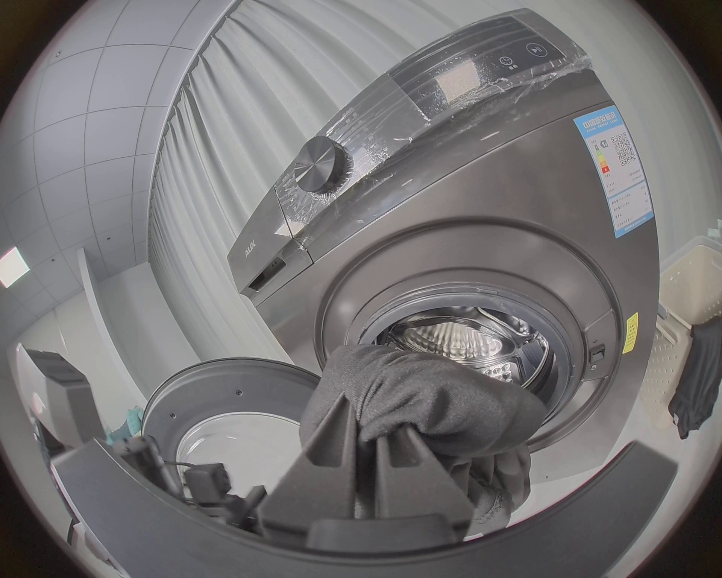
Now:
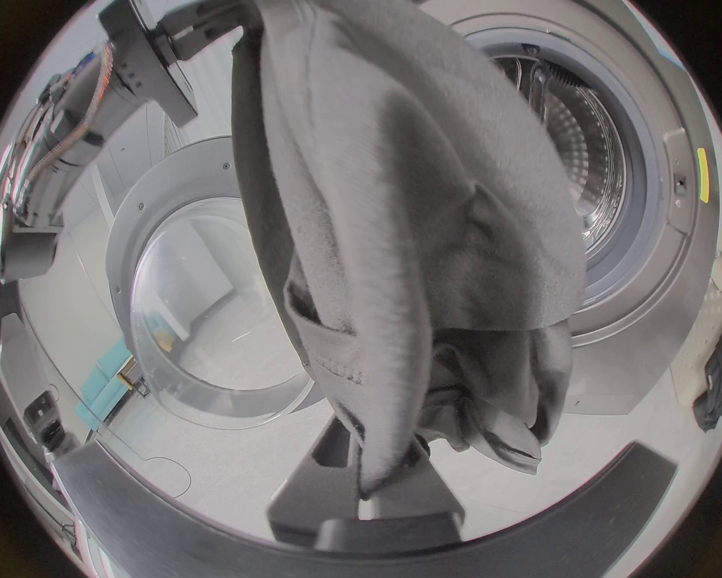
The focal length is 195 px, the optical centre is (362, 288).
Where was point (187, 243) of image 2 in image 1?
[218, 441]
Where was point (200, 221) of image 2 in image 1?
[226, 428]
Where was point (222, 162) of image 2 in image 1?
[234, 390]
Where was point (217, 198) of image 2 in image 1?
[236, 412]
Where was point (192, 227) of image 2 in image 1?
[220, 432]
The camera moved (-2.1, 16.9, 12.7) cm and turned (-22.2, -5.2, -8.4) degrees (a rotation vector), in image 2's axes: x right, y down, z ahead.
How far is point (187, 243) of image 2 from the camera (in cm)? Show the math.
Match in image 1: (218, 441)
Lens distortion: too large to triangulate
Depth ≈ 19.0 cm
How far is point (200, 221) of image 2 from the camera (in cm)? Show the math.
Match in image 1: (226, 428)
Lens distortion: too large to triangulate
Depth ≈ 18.9 cm
